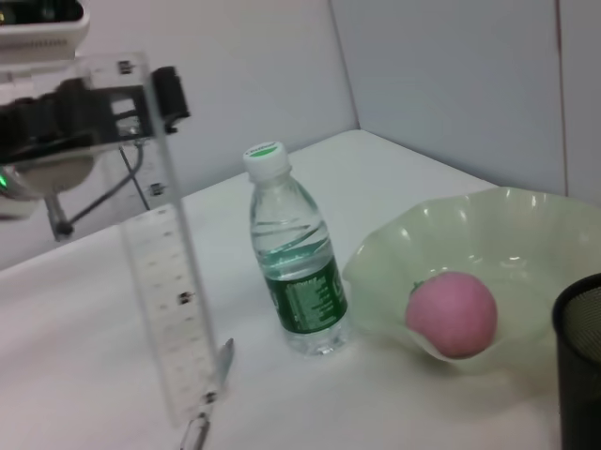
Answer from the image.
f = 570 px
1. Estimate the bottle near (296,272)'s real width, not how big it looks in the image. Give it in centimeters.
About 5.8 centimeters, judging by the image.
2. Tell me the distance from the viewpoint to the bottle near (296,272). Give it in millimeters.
About 427 millimeters from the camera.
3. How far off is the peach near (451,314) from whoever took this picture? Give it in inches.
Roughly 15.8 inches from the viewpoint.
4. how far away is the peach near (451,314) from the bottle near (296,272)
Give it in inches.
Roughly 4.6 inches.
